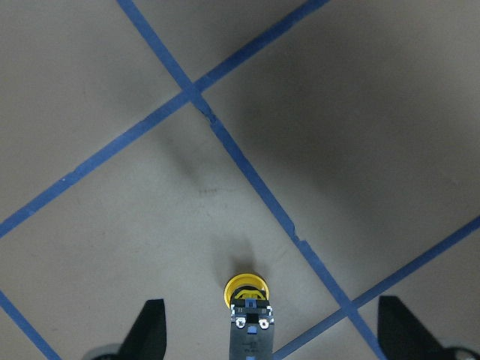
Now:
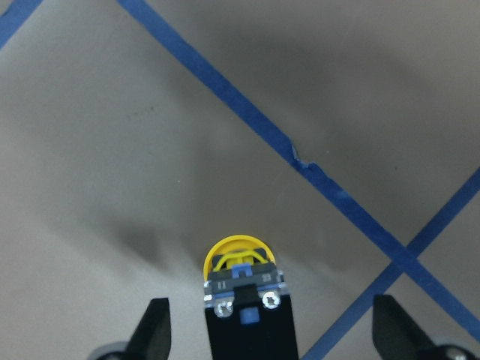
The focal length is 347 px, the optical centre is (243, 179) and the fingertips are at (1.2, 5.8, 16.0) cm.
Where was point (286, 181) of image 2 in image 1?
[285, 248]
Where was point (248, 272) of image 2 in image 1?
[254, 304]
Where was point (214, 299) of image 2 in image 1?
[235, 317]
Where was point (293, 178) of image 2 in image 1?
[290, 247]
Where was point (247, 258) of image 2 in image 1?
[254, 295]
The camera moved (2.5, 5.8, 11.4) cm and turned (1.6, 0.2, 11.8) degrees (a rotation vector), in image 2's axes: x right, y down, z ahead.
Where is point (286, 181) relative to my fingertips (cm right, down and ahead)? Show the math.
Same point in image 1: (285, 248)
Lens distortion: small
With the camera's turn undone = (285, 248) rotated by (-1.6, -0.2, -11.8) degrees = (298, 248)
Parallax in y = 248 − 181 = 67 px
Pixels from centre = 248 − 179 = 69 px
Depth = (focal length × move down − pixels from centre × move ahead) / parallax = (347 × 5.8 − 69 × 11.4) / 67 = (2012.6 − 786.6) / 67 = 1226 / 67 = 18.3 cm
Right of the camera = (x − centre x) × depth / focal length = (286 − 243) × 18.3 / 347 = 2.3 cm
Down from the camera = (y − centre y) × depth / focal length = (181 − 179) × 18.3 / 347 = 0.1 cm
From the fingertips = (right, down, depth) − fingertips = (2.3, 0.1, 18.3) − (1.2, 5.8, 16.0) = (1.1, -5.7, 2.3) cm
Would the fingertips close on that exact spot? no
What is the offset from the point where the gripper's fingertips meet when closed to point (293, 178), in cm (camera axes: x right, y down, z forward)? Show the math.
Same point in image 1: (290, 247)
Lens distortion: small
With the camera's turn undone = (290, 247) rotated by (-1.6, -0.2, -11.8) degrees = (303, 246)
Parallax in y = 246 − 178 = 68 px
Pixels from centre = 246 − 179 = 67 px
Depth = (focal length × move down − pixels from centre × move ahead) / parallax = (347 × 5.8 − 67 × 11.4) / 68 = (2012.6 − 763.8) / 68 = 1248.8 / 68 = 18.4 cm
Right of the camera = (x − centre x) × depth / focal length = (293 − 243) × 18.4 / 347 = 2.7 cm
Down from the camera = (y − centre y) × depth / focal length = (178 − 179) × 18.4 / 347 = -0.1 cm
From the fingertips = (right, down, depth) − fingertips = (2.7, -0.1, 18.4) − (1.2, 5.8, 16.0) = (1.5, -5.9, 2.4) cm
Would the fingertips close on that exact spot? no
